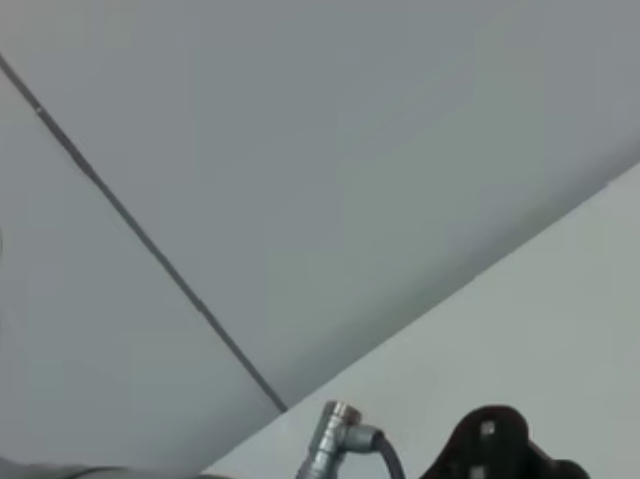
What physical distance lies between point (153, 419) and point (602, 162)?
0.30 metres

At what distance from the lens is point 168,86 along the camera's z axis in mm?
670

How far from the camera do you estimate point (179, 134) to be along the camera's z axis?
681 millimetres

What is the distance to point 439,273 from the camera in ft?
2.47

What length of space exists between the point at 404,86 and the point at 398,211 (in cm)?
7.2

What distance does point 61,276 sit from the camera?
2.280 feet

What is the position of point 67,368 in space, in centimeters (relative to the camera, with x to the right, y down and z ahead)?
(-13.9, 7.1, 71.8)

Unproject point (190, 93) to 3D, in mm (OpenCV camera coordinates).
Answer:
(-67, -75, 674)

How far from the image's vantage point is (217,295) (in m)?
0.72

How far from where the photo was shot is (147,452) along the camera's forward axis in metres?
0.75

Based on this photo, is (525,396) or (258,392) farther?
(258,392)

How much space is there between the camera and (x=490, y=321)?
2.281 ft

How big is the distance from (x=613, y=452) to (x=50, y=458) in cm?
32.9

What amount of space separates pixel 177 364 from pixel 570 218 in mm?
238

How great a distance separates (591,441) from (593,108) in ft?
0.76

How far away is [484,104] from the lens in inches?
28.35

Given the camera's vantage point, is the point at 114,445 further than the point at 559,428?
Yes

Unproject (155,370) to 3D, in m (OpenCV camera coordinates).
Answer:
(-0.093, 0.074, 0.732)

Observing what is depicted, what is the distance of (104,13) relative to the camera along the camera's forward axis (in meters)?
0.65

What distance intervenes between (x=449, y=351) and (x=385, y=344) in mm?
49

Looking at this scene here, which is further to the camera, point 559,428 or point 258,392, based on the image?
point 258,392
